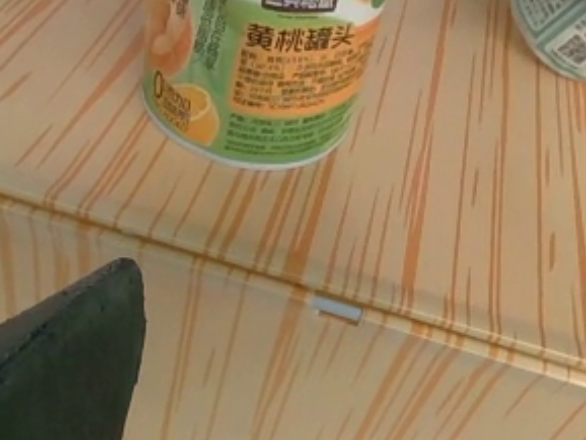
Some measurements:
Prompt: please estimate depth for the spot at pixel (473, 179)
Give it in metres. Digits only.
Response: 0.278

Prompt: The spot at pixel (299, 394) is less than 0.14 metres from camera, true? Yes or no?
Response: no

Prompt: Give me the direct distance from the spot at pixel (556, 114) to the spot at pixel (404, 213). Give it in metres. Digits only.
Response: 0.100

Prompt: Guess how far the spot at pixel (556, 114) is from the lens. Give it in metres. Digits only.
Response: 0.315

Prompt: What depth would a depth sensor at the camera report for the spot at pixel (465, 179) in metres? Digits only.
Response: 0.277

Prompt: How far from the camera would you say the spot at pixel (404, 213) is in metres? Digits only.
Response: 0.259

